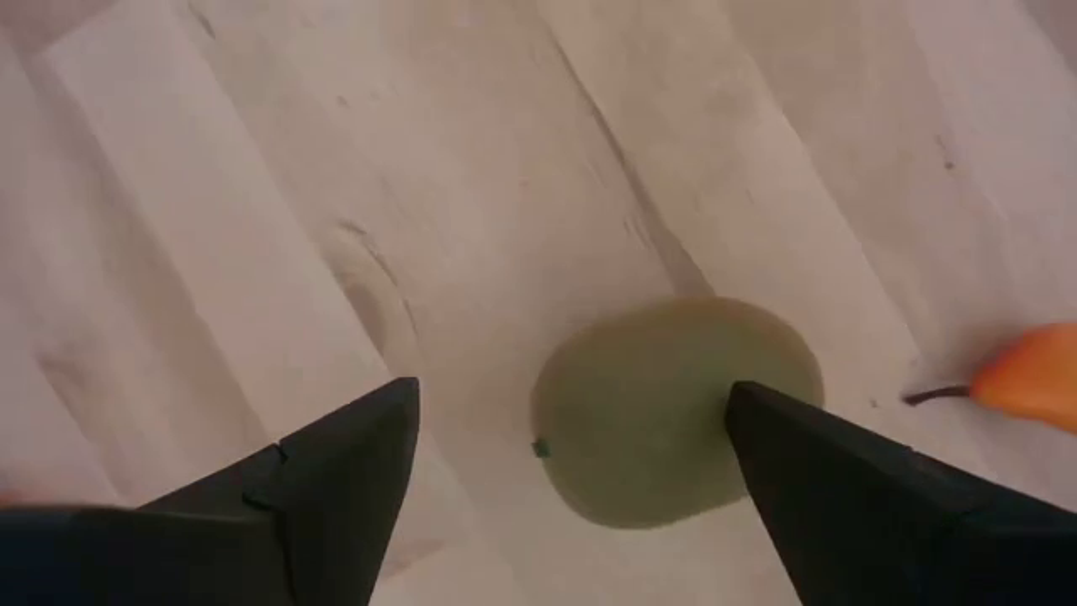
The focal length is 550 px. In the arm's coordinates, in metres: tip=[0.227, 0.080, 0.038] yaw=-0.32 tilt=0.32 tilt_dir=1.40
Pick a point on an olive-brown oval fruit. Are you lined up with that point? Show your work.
Olive-brown oval fruit: pixel (668, 418)
Going straight down, the gripper lands at: (582, 372)
Gap right in the picture ≈ 0.020 m
Gap up in the picture ≈ -0.008 m
Picture right, in the arm's axes = (cos(yaw), sin(yaw)) = (cos(-0.32), sin(-0.32)) = (0.949, -0.315)
Picture up, in the arm's axes = (-sin(yaw), cos(yaw)) = (0.315, 0.949)
Move = gap right · picture right + gap up · picture up = 0.020 · (0.949, -0.315) + (-0.008) · (0.315, 0.949) = (0.016, -0.014) m
Target = tip + move = (0.227, 0.080) + (0.016, -0.014) = (0.243, 0.066) m
Length of the move = √(0.016² + (-0.014)²) = 0.021 m
Lined up (within 0.02 m)? 0.021 ≥ 0.02, so no
